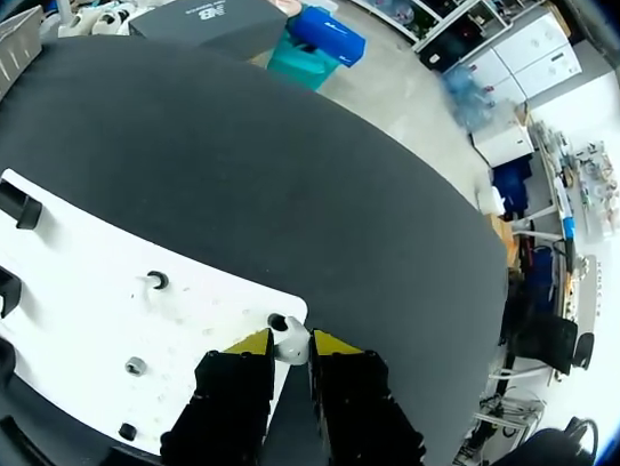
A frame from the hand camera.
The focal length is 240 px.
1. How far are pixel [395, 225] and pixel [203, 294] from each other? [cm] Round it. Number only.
17
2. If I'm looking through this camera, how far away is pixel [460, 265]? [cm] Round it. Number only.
26
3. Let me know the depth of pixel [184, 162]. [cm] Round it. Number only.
15
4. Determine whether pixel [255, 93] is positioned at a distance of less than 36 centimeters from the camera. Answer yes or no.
yes
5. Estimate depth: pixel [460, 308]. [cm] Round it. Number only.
25
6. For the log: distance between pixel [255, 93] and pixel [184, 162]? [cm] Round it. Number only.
9
